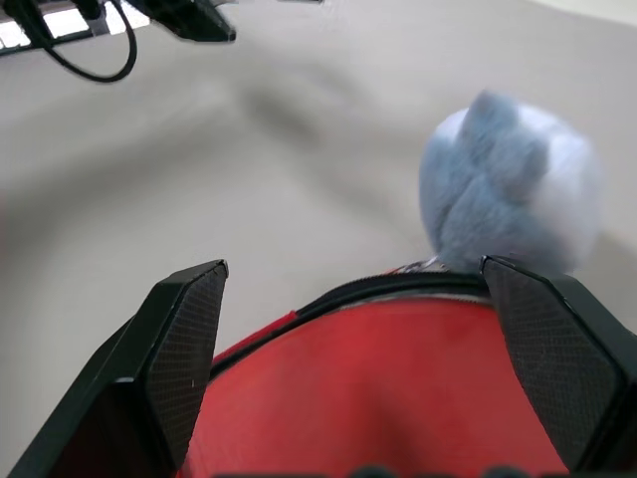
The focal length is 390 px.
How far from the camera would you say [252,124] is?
32.8 centimetres

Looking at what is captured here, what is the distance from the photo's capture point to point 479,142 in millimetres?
126

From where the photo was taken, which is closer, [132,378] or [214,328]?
[132,378]

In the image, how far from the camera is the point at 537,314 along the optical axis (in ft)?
0.256

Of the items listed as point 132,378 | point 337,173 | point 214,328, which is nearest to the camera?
point 132,378

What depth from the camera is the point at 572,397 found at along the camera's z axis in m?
0.068

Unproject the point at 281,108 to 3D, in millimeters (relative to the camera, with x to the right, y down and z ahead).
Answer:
(-27, -113, 340)

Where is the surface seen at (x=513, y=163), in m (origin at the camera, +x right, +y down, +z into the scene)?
(0.061, -0.023, 0.119)

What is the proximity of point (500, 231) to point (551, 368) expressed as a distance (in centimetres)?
6.0

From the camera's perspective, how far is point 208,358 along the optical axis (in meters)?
0.088

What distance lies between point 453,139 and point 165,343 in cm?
11.2

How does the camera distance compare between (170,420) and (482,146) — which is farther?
(482,146)

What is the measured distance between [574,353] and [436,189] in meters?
0.080

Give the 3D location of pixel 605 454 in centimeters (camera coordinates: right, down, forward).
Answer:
(4.7, 3.4, 6.2)

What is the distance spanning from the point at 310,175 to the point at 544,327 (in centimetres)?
21.1

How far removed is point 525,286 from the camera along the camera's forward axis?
83mm

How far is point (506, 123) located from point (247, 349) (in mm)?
121

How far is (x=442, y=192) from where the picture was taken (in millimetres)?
136

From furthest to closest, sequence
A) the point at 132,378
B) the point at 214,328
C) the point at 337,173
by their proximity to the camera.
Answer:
the point at 337,173, the point at 214,328, the point at 132,378

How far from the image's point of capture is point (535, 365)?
78 mm

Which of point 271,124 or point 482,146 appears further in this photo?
point 271,124

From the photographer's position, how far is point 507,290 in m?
0.090

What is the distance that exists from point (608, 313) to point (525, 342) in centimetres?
1.9
